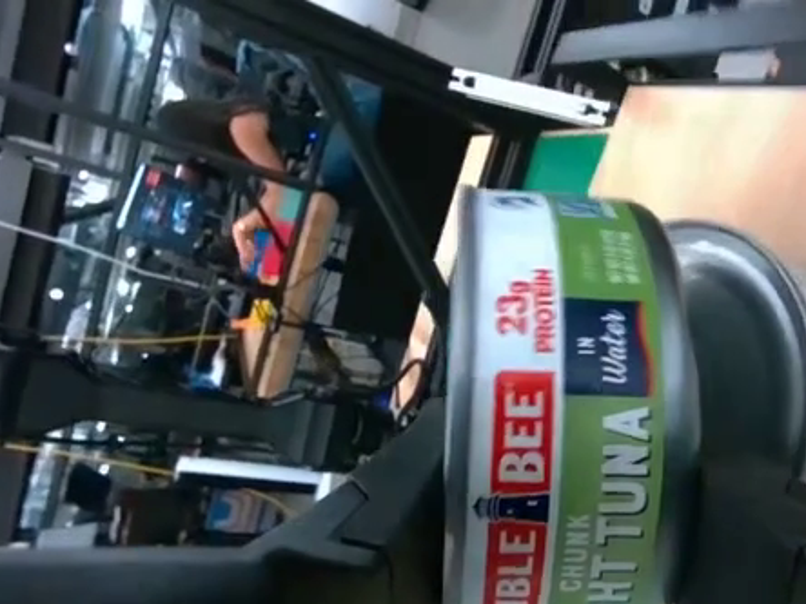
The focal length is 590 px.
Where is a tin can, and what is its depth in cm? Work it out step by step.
Location: (572, 405)
Opposite edges: (448, 420), (698, 423)
Span in the image = sqrt((698 - 448)^2 + (423 - 420)^2) = 250 px
Real span: about 3.3 cm
Depth = focal length * real span / span in the image = 590 * 3.3 / 250 = 7.8 cm
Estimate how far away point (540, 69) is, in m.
0.596
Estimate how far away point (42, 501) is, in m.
3.985
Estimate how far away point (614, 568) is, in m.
0.080
